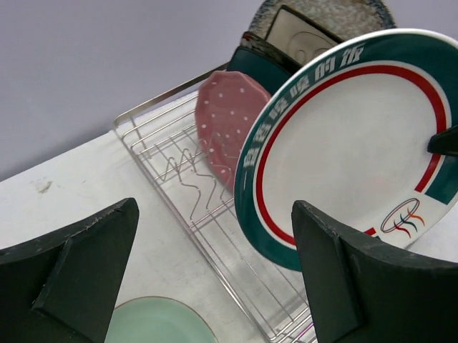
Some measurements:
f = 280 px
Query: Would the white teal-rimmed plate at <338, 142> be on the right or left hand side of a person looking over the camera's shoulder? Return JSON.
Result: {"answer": "right"}
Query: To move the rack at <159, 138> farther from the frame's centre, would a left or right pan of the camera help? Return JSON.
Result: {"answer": "right"}
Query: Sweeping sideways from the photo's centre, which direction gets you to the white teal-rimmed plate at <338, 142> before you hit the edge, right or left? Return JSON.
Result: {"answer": "right"}
